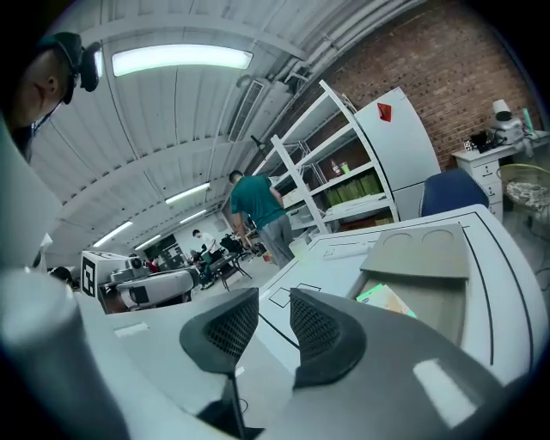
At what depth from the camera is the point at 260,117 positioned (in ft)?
6.101

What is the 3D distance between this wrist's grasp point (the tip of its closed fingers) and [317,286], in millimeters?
344

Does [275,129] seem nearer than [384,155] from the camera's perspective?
No

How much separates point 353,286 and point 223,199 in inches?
221.91

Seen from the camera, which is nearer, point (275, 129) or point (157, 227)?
point (275, 129)

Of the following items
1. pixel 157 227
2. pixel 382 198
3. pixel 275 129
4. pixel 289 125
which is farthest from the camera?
pixel 157 227

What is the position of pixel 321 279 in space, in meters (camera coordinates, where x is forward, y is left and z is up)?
(0.401, -0.155, -0.190)

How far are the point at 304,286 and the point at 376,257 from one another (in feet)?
0.816

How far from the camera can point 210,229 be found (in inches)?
204.87

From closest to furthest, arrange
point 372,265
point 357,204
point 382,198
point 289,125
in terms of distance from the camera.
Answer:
1. point 372,265
2. point 382,198
3. point 357,204
4. point 289,125

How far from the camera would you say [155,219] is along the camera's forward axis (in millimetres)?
3686

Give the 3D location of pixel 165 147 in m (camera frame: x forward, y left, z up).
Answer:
(1.625, 1.866, 1.286)

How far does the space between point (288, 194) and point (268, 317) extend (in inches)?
75.59

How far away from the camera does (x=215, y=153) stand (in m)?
2.699

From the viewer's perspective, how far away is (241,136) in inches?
85.64

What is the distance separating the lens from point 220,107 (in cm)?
156.6

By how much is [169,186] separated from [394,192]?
427.9 centimetres

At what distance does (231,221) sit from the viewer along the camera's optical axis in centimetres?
528.5

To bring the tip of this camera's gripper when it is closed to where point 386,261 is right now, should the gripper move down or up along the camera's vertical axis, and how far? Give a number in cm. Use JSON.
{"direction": "down", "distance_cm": 3.9}

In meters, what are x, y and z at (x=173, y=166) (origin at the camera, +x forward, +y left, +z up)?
(2.184, 2.143, 1.192)

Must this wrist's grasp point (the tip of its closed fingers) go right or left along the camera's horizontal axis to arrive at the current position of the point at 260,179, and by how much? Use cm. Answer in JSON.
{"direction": "left", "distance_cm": 16.1}

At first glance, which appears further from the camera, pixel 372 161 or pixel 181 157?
pixel 181 157

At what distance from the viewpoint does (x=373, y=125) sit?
0.860 metres

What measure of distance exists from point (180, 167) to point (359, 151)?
340.7cm

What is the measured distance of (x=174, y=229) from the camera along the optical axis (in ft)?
15.250

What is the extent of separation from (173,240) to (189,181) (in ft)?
10.284

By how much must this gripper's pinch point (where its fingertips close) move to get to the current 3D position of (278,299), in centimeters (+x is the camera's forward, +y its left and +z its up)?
(30.9, -1.9, -21.4)
